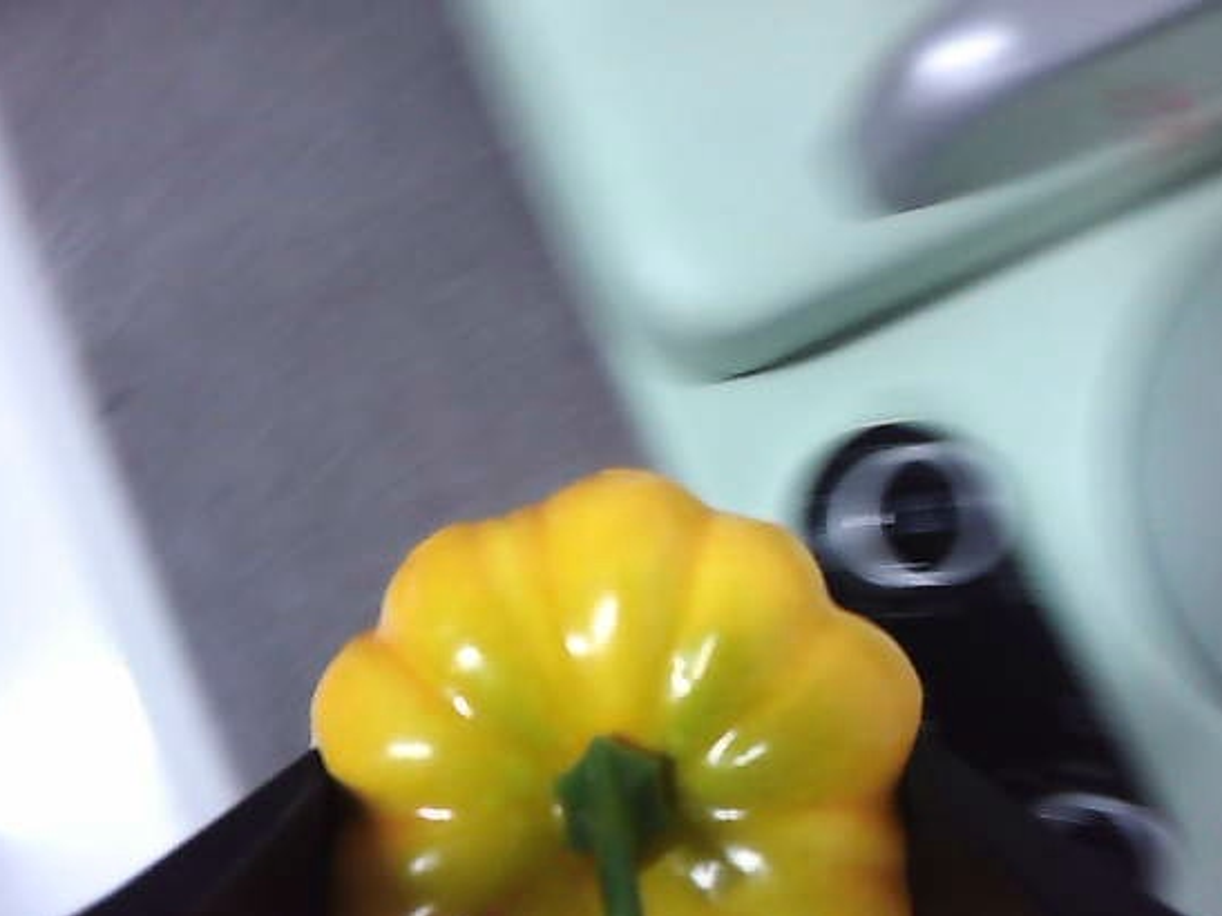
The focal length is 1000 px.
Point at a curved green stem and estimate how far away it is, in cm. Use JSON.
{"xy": [617, 803], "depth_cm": 10.9}
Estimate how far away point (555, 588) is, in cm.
12.1
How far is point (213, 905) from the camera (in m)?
0.08
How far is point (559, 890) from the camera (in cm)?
11.5
